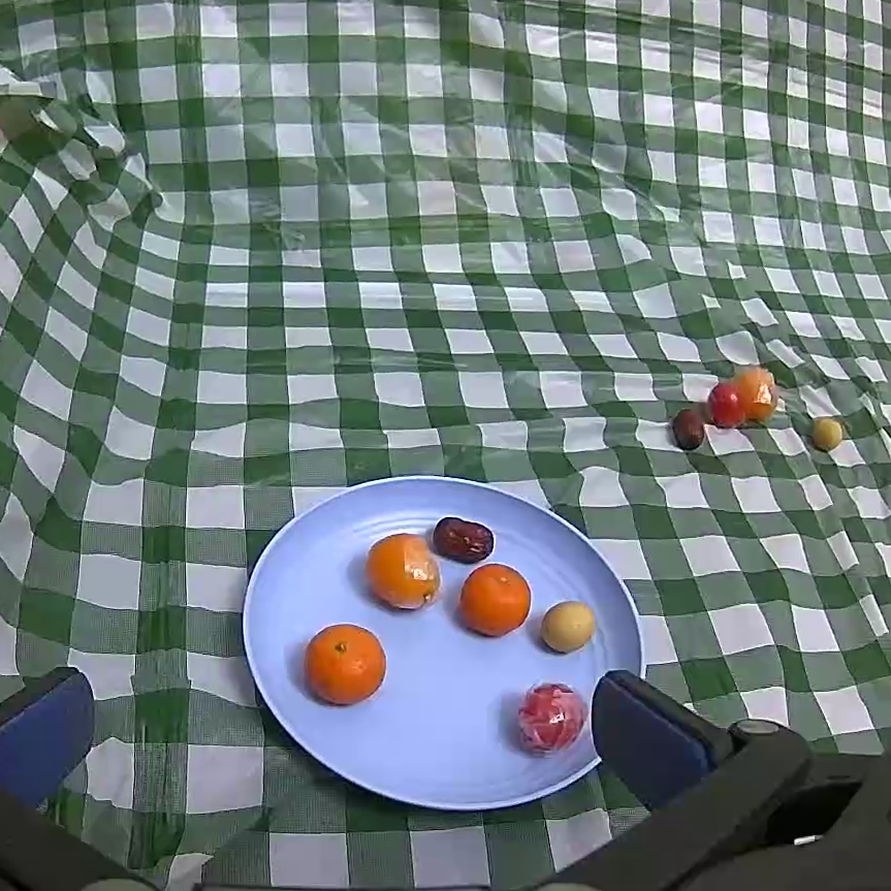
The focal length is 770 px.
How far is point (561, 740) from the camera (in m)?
0.323
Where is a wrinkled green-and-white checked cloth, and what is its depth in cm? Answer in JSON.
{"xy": [368, 142], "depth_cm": 63.9}
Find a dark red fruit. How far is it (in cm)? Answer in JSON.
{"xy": [729, 409], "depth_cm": 52.3}
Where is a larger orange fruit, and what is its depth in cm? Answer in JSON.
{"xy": [402, 572], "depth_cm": 38.4}
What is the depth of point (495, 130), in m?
0.652
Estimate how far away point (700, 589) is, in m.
0.417
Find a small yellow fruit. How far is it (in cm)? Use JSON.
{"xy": [568, 623], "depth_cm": 37.3}
